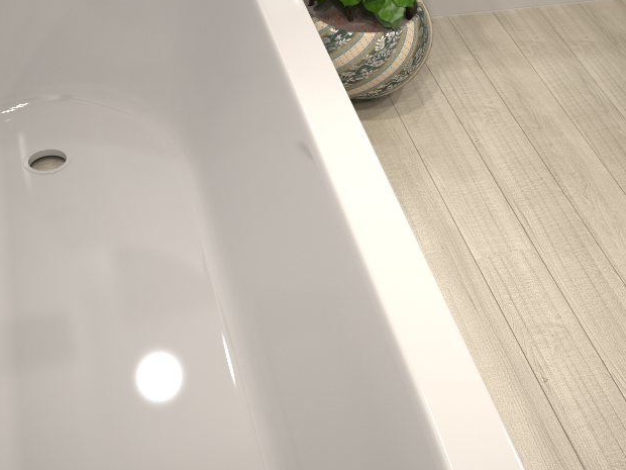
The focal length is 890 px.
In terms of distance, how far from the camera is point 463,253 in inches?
83.0

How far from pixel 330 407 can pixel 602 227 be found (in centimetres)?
111

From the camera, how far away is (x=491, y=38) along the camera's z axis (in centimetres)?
272

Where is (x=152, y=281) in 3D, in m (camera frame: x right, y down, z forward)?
(-0.34, 0.10, 1.96)

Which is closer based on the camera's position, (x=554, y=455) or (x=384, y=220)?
(x=384, y=220)

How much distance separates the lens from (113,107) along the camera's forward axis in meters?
2.34

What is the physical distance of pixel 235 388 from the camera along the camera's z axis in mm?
1782

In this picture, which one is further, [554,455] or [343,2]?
[343,2]

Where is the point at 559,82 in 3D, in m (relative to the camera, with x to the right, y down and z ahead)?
(0.73, -0.45, 2.59)

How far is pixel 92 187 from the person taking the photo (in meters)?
2.15

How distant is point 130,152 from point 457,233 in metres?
0.83

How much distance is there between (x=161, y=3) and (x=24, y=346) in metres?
0.84

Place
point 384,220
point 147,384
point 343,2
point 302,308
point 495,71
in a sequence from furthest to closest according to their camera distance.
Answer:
point 495,71
point 343,2
point 147,384
point 302,308
point 384,220

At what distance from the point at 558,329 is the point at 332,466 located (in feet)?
2.60

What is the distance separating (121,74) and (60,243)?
51 centimetres

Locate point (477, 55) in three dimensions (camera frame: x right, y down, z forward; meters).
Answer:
(0.50, -0.55, 2.66)

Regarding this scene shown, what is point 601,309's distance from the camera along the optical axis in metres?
2.01

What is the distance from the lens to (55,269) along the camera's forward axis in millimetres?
1969

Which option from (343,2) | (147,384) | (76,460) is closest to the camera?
(76,460)

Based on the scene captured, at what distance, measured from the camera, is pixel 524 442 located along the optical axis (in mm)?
1778

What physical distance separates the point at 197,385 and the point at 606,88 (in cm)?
153

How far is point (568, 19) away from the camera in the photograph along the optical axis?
282 cm

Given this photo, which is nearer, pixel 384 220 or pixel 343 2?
pixel 384 220
